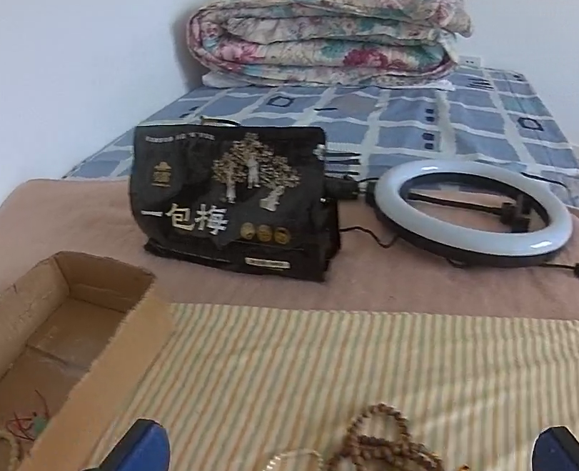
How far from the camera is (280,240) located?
43.1cm

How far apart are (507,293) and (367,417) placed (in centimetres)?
20.7

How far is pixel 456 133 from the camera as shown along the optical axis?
0.803 metres

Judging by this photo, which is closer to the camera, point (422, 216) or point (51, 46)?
point (422, 216)

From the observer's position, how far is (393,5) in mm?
951

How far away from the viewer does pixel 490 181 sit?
58.2cm

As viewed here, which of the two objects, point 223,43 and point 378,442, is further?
point 223,43

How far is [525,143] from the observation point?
780mm

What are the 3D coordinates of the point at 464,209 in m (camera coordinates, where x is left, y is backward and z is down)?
(-0.223, -0.535, -0.038)

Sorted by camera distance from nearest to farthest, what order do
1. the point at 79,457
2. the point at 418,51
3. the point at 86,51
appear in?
1. the point at 79,457
2. the point at 86,51
3. the point at 418,51

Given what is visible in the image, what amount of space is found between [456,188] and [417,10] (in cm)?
60.8

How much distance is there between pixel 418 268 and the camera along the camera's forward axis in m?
0.448

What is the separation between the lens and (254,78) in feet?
3.882

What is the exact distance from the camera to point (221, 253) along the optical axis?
0.470 metres

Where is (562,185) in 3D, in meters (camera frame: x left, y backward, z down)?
(-0.438, -0.614, -0.095)

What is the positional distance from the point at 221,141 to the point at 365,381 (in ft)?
0.882

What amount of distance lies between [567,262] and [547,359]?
165mm

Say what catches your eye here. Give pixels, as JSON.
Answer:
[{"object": "ring light", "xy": [472, 214]}, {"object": "box", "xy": [108, 343]}]
